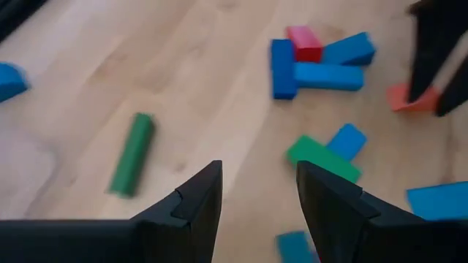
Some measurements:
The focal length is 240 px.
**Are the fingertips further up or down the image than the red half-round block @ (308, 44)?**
Down

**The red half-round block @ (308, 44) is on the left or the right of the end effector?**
Right

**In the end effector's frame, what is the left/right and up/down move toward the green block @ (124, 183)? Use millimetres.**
101 mm to the left and 48 mm down

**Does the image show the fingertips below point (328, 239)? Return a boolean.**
False

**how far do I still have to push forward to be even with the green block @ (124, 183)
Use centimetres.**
7.0 cm

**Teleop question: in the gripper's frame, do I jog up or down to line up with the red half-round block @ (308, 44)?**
Up

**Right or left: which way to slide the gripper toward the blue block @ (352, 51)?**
Right

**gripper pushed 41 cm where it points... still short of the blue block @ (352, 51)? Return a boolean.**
False

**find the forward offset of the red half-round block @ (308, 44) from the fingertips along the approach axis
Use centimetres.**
18.0 cm

